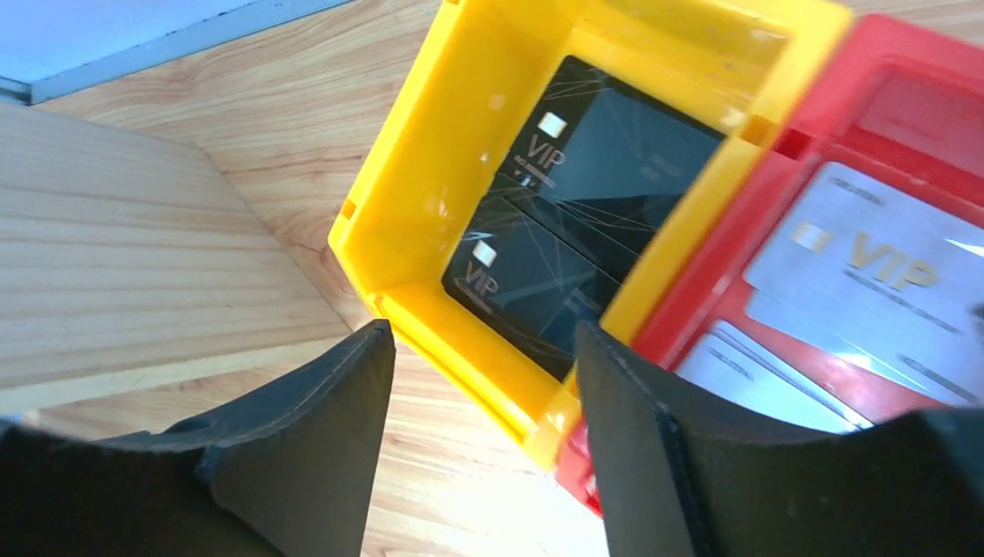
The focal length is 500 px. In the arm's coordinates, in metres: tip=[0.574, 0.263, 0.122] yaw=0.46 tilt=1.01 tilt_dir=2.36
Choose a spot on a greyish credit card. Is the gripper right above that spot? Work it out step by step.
Greyish credit card: pixel (869, 260)
Where the gripper would land: (567, 324)
Offset right in the picture ~ 0.115 m
Offset up in the picture ~ 0.025 m
Picture right, in the arm's axes = (cos(yaw), sin(yaw)) = (cos(0.46), sin(0.46)) = (0.896, 0.444)
Picture up, in the arm's axes = (-sin(yaw), cos(yaw)) = (-0.444, 0.896)
Move = offset right * picture right + offset up * picture up = 0.115 * (0.896, 0.444) + 0.025 * (-0.444, 0.896) = (0.092, 0.073) m
New position = tip + move = (0.574, 0.263) + (0.092, 0.073) = (0.666, 0.336) m
Distance to move = sqrt(0.092**2 + 0.073**2) = 0.117 m
Lined up (within 0.02 m)? 0.117 >= 0.02, so no
